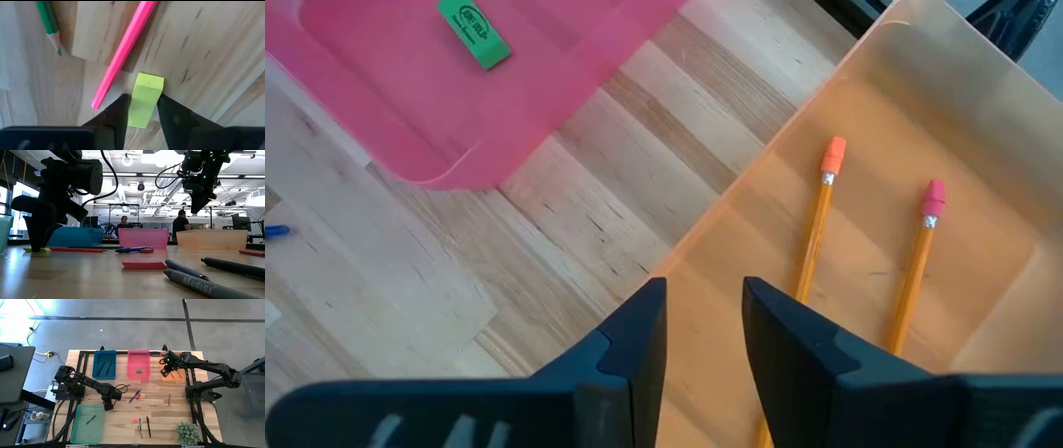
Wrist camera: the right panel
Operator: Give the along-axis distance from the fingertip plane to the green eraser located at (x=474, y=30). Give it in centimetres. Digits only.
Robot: 17.3
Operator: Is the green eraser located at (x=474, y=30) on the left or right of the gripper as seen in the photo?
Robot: left
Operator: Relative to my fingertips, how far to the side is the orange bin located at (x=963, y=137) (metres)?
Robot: right 0.172
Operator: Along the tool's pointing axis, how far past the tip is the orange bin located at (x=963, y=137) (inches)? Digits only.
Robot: 6.3
